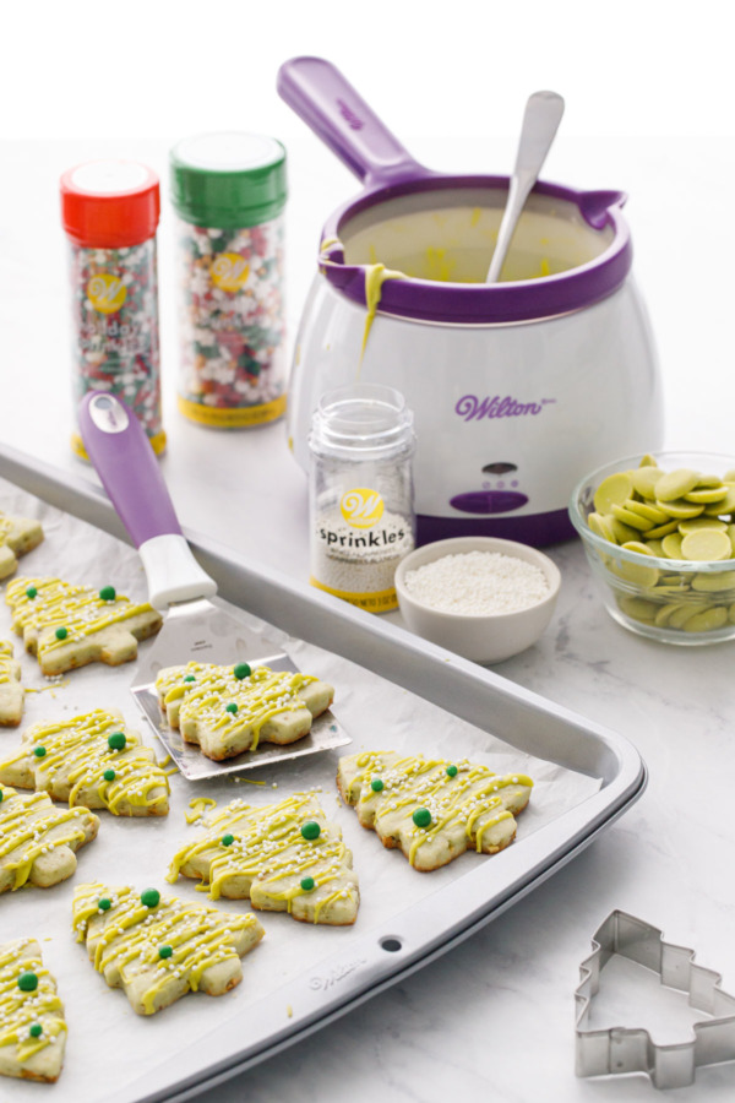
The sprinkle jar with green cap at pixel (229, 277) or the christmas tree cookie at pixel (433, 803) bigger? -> The sprinkle jar with green cap
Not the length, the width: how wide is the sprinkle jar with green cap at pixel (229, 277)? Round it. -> 5 cm
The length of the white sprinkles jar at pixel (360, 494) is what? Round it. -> 10 cm
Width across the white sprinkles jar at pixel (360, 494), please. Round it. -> 4 cm
